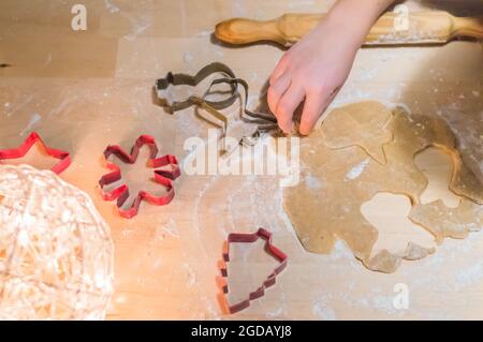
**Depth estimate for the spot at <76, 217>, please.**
approx. 71.7 centimeters

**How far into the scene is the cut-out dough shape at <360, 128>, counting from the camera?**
approx. 85.5 centimeters

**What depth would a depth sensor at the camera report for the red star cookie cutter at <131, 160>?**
approx. 84.0 centimeters

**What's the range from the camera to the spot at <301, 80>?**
approx. 83.8 centimeters

